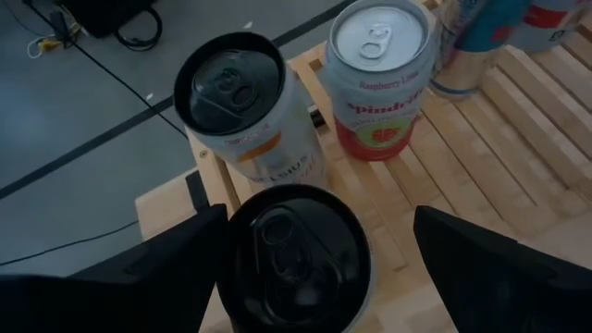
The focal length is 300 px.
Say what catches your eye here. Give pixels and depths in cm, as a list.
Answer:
- black-topped can [296, 264]: 10.0 cm

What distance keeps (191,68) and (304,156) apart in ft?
0.24

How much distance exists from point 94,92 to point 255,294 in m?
2.08

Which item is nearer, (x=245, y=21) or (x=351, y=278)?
(x=351, y=278)

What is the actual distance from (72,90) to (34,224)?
2.643 ft

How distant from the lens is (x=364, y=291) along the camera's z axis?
95 mm

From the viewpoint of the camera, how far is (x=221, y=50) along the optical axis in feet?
0.45

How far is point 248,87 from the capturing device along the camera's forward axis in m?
0.13

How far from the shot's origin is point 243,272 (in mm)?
103

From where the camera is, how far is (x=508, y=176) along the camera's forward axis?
0.23m

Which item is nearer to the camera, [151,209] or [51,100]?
[151,209]

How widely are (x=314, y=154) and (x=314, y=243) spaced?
0.300 feet

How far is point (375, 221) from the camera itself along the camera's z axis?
0.785ft

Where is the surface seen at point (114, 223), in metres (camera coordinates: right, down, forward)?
(-0.871, 0.258, 1.409)

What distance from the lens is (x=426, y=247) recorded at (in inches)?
3.87

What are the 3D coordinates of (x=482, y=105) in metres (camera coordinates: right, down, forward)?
(0.156, -0.053, 0.251)

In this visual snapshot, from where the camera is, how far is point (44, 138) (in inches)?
67.69

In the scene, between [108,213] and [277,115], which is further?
[108,213]
